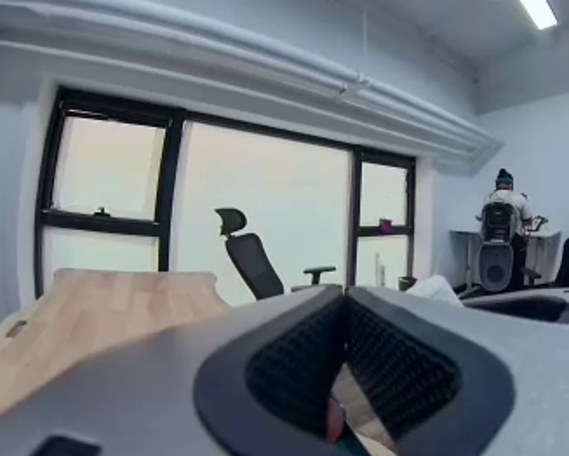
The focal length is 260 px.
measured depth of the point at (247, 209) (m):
2.2
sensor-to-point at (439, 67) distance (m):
2.4
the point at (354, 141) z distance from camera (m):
2.4
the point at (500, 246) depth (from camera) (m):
1.8
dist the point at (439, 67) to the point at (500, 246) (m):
2.3
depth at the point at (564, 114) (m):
1.7
